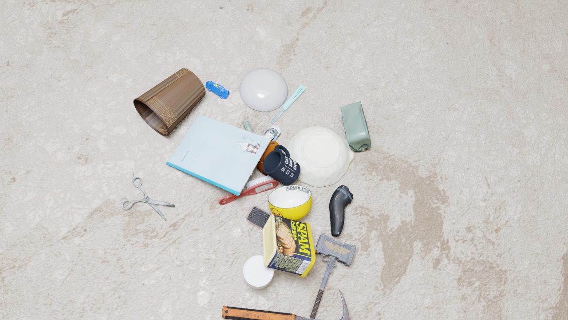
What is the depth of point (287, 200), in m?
1.054
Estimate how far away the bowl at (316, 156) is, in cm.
116.4
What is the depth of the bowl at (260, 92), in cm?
123.4
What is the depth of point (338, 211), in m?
1.086
